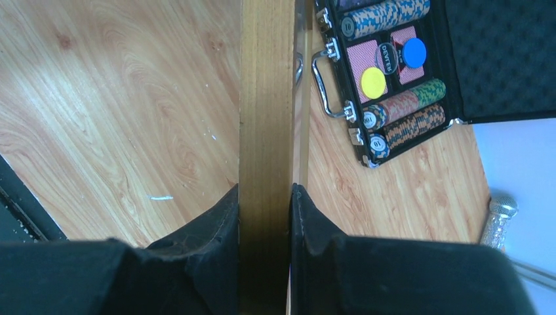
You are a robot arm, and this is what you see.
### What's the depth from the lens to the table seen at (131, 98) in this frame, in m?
About 0.345 metres.

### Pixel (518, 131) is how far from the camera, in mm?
About 527 millimetres.

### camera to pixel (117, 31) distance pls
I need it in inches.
About 13.1 inches.

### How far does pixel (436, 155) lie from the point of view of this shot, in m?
About 0.562 metres.

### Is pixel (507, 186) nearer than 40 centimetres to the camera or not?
Nope.

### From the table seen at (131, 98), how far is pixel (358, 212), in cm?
About 39.9 centimetres.

